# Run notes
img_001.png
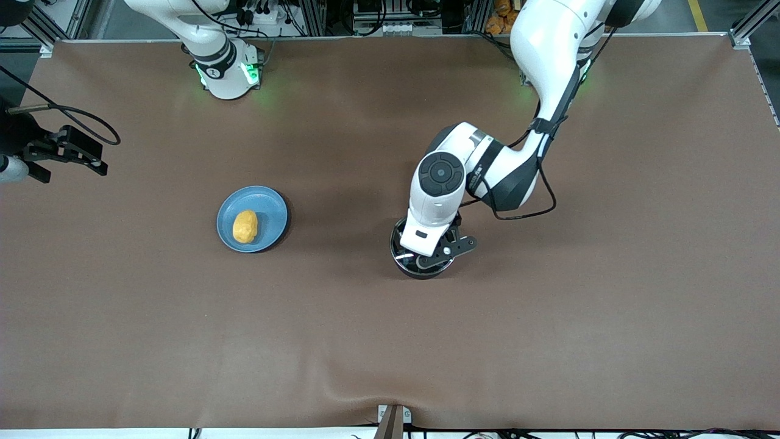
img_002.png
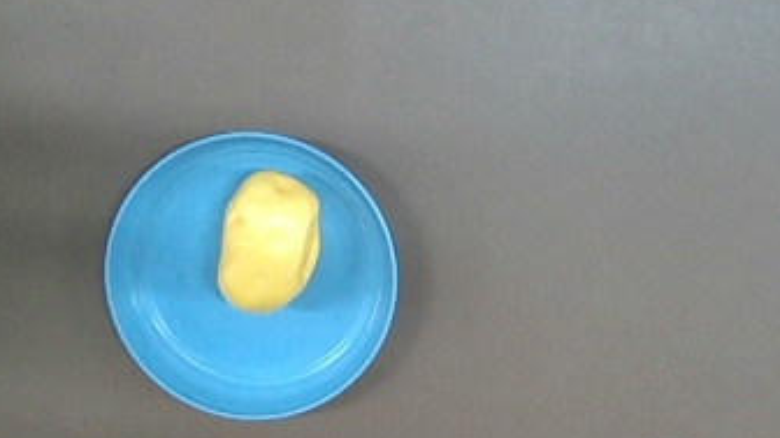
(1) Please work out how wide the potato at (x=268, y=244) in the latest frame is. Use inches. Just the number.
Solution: 2.5
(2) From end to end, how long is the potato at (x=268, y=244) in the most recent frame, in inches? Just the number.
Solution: 3.5
